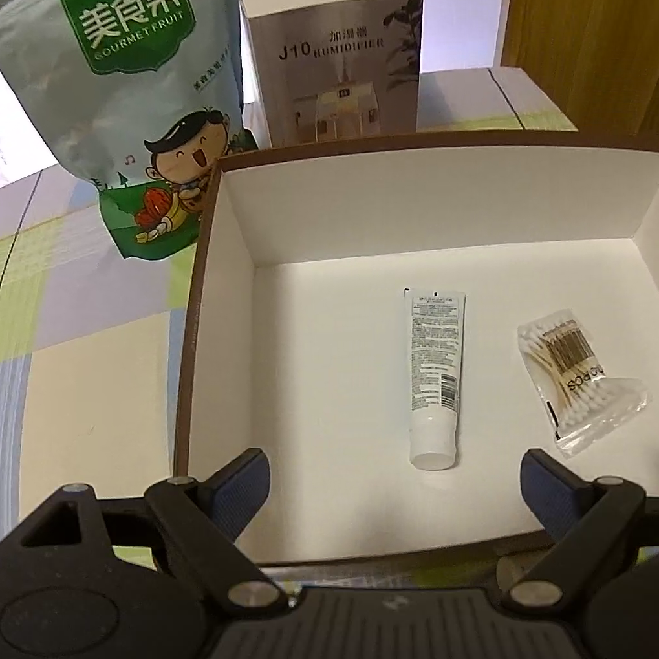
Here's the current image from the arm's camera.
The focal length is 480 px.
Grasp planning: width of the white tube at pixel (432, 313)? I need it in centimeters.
3.1 cm
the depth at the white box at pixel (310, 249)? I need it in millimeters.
366 mm
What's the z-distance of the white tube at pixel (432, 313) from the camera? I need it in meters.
0.344 m
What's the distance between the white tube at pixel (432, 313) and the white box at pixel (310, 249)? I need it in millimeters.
108 mm
